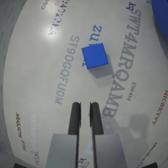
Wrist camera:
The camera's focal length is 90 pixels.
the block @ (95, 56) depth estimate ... 121 millimetres.
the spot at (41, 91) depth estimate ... 164 millimetres.
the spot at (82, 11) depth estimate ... 136 millimetres.
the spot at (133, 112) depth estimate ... 164 millimetres.
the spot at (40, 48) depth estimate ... 151 millimetres.
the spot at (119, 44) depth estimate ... 144 millimetres.
